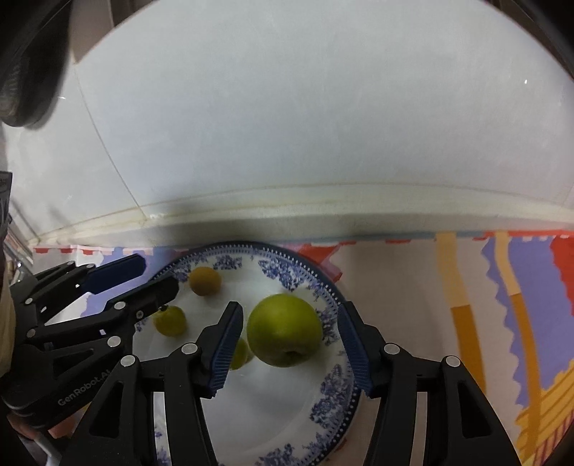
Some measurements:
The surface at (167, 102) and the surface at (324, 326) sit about 8.0 inches from each other.
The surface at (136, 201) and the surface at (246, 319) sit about 6.9 inches from each other.
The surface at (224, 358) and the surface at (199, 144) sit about 6.0 inches from each other.
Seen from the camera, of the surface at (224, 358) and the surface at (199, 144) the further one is the surface at (199, 144).
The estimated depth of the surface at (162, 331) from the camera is 6.1 inches.
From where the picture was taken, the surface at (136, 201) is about 7.8 inches away.
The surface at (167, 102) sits 4.7 inches from the camera.
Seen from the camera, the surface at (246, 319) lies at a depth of 6.6 inches.
